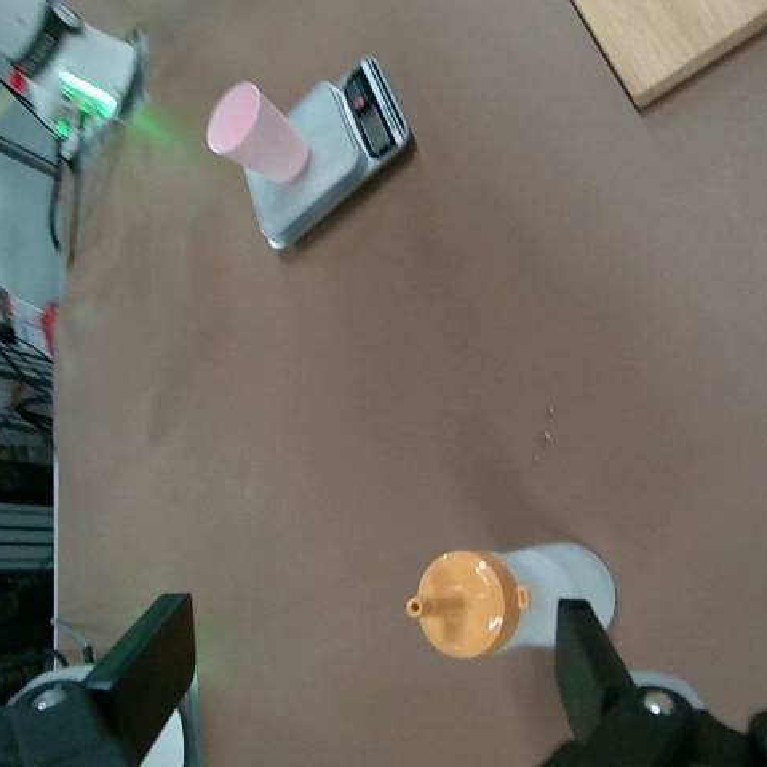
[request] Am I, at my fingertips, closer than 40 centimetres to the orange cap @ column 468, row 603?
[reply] Yes.
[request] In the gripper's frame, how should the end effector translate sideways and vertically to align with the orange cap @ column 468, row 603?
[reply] Right by 3.6 centimetres; down by 6.8 centimetres.
